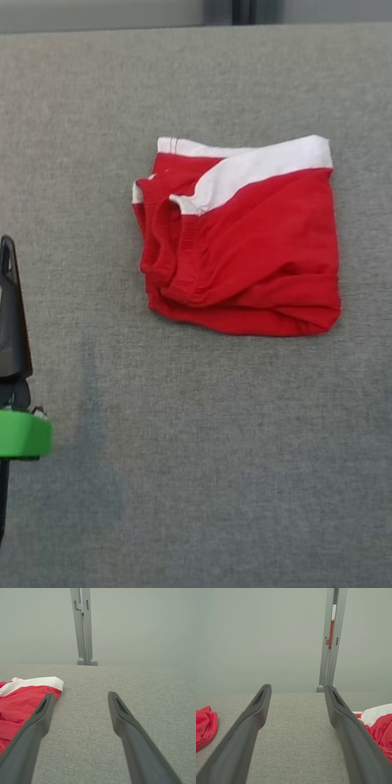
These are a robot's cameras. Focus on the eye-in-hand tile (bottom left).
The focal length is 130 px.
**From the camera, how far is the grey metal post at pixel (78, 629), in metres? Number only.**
0.609

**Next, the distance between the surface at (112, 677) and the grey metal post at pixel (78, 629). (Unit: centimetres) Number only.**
38.2

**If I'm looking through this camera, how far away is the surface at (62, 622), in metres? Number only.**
0.600

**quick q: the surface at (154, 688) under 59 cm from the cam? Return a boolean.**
True

